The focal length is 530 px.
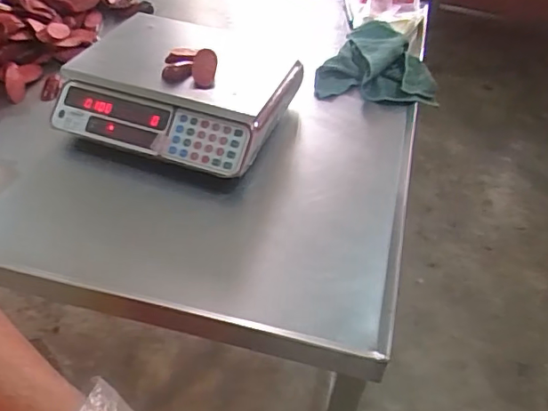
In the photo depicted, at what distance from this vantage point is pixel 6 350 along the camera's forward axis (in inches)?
14.19

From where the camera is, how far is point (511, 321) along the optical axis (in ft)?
5.382

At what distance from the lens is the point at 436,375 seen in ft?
4.915

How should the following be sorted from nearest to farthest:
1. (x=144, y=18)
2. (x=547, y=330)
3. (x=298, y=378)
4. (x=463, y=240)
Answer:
(x=144, y=18)
(x=298, y=378)
(x=547, y=330)
(x=463, y=240)

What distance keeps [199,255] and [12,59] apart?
60.5cm

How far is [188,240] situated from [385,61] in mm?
555

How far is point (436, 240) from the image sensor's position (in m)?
1.878

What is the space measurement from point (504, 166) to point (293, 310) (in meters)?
1.682

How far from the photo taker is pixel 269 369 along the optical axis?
1.452m

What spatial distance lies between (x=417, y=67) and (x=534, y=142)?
1316 mm

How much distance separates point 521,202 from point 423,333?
28.58 inches

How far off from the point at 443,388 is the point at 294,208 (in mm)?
917

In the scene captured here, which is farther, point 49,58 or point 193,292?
point 49,58

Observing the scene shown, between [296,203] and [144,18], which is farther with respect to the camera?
[144,18]

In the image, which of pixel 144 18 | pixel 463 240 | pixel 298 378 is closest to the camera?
pixel 144 18

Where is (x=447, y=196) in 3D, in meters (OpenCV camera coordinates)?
(0.655, -0.035, 2.018)

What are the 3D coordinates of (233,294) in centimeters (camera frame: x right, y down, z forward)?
(-5.5, 12.2, 72.7)

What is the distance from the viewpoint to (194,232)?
82.1 centimetres

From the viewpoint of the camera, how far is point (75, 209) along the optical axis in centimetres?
85.0

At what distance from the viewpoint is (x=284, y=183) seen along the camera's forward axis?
877 millimetres

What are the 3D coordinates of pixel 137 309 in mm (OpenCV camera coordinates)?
(-178, 135, 695)

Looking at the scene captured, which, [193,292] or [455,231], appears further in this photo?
[455,231]

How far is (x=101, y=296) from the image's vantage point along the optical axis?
69.4 centimetres
